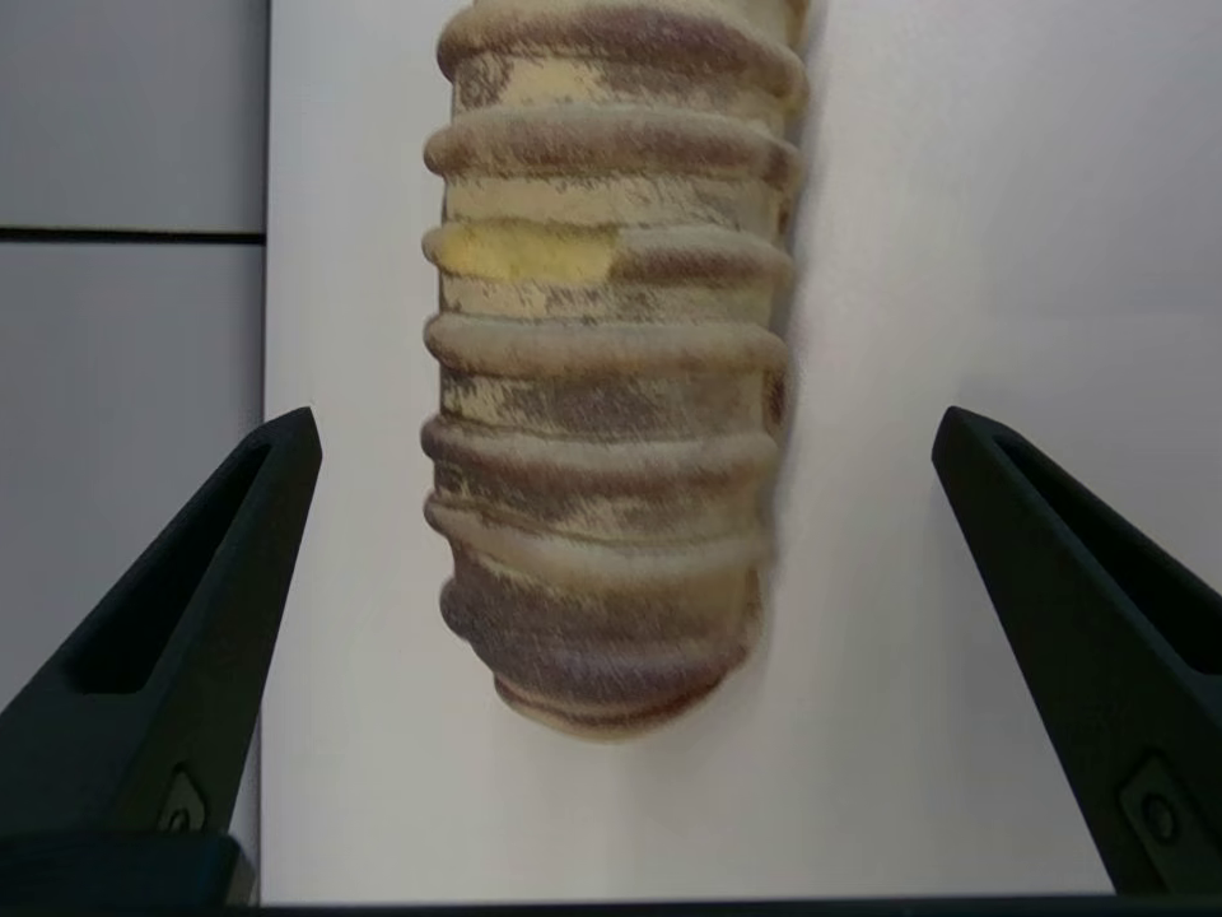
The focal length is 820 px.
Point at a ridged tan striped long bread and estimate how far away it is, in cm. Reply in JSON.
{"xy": [618, 163], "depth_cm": 12.4}
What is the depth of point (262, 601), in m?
0.096
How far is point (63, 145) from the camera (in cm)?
16.8
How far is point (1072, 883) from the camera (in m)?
0.159
